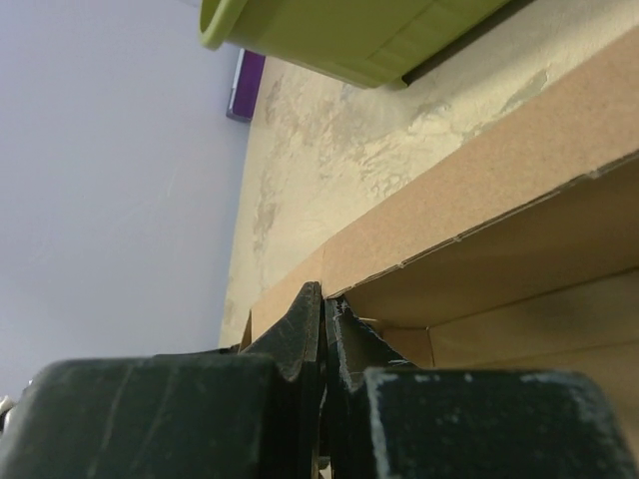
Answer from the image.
lens-to-spot at (50, 141) distance ... 609 millimeters.
less depth (the spot at (613, 352) vs the spot at (151, 31)) ... The spot at (613, 352).
camera range to the spot at (249, 267) ... 615 millimeters.
the spot at (50, 141) to the spot at (415, 437) dist ... 750 millimeters.
depth gap the spot at (106, 249) vs the spot at (415, 437) ... 612 millimeters.
